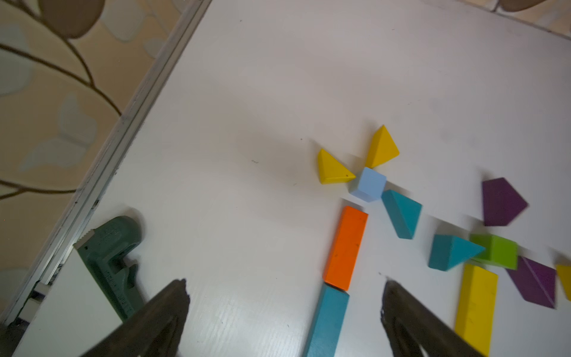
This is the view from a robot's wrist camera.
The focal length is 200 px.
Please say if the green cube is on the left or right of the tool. right
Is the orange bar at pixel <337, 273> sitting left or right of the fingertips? right
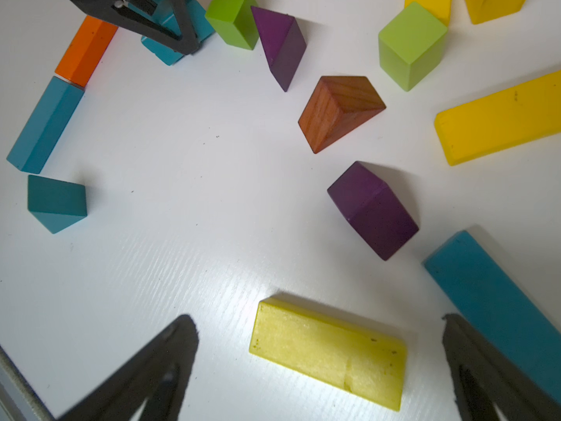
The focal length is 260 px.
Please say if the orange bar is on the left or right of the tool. left
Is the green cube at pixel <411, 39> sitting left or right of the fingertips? right
